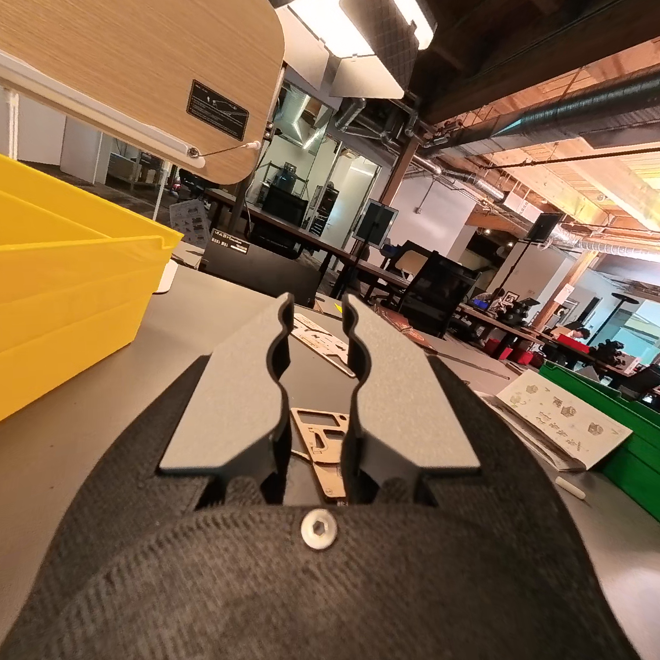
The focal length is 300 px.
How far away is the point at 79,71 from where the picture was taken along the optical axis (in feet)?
0.968

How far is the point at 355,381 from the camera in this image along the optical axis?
0.377m

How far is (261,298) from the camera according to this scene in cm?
51.2

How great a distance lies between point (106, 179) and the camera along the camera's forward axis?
469.0cm

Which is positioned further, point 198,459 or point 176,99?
point 176,99

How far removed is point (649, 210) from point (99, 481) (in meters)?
7.422

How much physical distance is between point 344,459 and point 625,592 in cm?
24.8

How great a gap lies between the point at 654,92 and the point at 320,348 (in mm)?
3467

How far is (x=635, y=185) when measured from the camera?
4.679 meters

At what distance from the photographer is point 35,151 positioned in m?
3.519

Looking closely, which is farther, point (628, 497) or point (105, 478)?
point (628, 497)

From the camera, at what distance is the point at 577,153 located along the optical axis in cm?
419.3

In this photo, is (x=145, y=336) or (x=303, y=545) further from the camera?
(x=145, y=336)

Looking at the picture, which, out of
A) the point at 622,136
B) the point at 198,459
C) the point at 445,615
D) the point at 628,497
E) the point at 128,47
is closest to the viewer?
the point at 445,615

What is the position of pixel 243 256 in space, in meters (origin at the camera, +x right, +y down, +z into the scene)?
(-0.186, -0.156, 0.626)

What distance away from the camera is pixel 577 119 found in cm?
275.8

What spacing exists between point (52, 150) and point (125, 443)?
569.0cm

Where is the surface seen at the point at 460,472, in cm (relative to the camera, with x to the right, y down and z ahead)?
(2.8, 3.0, 6.4)

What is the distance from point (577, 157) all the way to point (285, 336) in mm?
5389

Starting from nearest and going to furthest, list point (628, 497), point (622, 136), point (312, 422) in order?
1. point (312, 422)
2. point (628, 497)
3. point (622, 136)

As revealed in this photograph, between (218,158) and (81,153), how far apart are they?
5.341 meters

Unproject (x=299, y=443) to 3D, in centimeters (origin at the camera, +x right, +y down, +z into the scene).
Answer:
(-2.4, 8.9, 23.0)

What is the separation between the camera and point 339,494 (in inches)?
7.68
